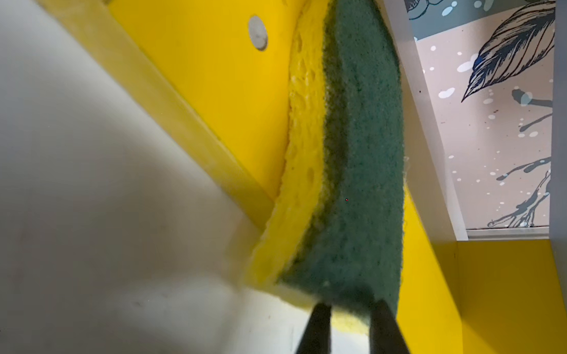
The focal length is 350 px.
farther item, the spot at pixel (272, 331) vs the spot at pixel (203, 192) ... the spot at pixel (272, 331)
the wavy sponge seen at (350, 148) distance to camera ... 4 in
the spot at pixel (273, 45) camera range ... 4 in
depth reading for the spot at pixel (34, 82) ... 3 in
